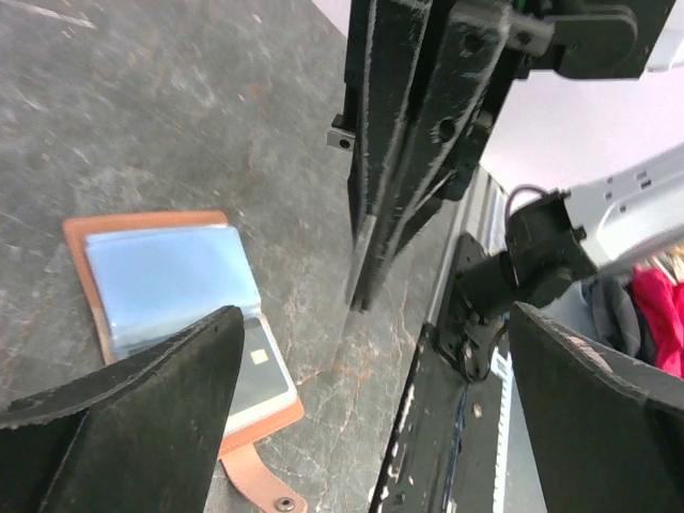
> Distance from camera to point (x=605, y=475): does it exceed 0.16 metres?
nope
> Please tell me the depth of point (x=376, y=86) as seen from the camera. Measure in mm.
Roughly 179 millimetres from the viewpoint.
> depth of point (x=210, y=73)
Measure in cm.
Roughly 42.6 centimetres.
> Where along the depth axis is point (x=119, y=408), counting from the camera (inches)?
About 3.2 inches from the camera.
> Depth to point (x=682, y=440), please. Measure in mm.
60 millimetres, roughly.
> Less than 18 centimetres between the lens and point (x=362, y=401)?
nope
